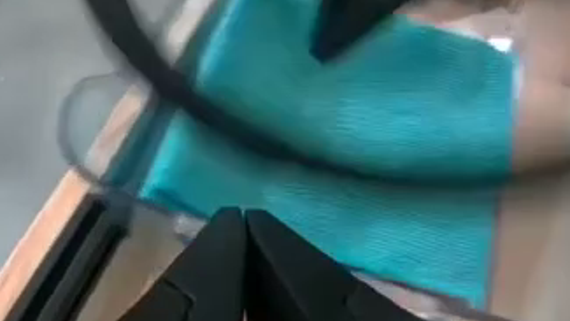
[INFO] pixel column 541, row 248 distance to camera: 26.8cm
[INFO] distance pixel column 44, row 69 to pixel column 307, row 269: 154.9cm
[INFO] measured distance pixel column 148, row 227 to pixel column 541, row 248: 17.4cm
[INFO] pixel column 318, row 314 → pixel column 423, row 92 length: 24.9cm
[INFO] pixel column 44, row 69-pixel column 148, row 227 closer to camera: pixel column 148, row 227
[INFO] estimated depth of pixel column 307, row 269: 8.0cm
